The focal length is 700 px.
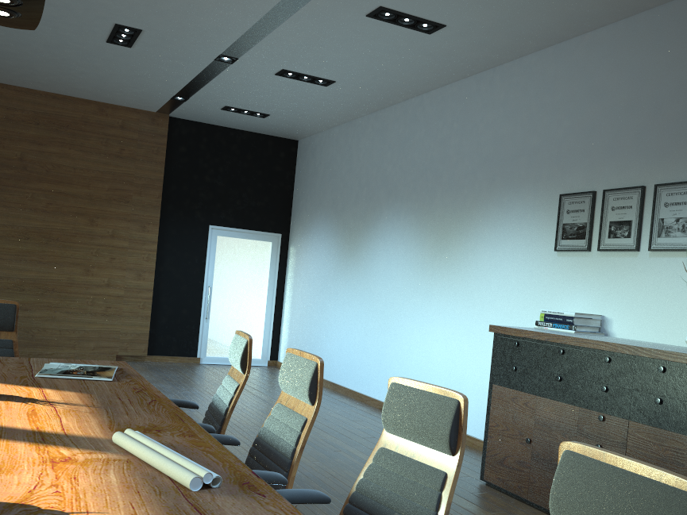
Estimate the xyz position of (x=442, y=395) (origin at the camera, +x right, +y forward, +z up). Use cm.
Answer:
(33, 233, -46)

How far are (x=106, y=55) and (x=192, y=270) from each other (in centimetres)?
383

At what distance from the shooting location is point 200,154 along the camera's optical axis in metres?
10.8

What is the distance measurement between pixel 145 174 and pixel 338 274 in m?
3.26

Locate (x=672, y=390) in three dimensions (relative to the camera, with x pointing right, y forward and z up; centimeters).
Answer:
(187, 402, -76)

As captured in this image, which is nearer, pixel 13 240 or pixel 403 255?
pixel 403 255

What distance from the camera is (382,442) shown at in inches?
100

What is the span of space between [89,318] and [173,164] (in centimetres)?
261

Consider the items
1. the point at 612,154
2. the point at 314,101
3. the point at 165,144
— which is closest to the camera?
the point at 612,154

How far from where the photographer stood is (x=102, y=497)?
1.86m

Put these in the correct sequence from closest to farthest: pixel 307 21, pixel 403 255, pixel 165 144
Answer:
1. pixel 307 21
2. pixel 403 255
3. pixel 165 144

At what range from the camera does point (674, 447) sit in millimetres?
3956

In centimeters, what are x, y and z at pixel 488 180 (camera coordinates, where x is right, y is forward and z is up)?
(142, 695, 75)

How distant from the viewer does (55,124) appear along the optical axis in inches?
387

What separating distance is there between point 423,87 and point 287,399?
5553mm

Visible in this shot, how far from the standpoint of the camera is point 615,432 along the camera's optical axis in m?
4.33

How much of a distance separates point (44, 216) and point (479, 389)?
6.53m

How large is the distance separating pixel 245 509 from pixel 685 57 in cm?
468

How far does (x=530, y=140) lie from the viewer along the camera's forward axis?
6469 millimetres

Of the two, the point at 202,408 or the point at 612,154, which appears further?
the point at 202,408

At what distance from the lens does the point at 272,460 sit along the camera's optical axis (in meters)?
2.98

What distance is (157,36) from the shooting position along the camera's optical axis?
706 centimetres

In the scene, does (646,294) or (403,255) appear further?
(403,255)
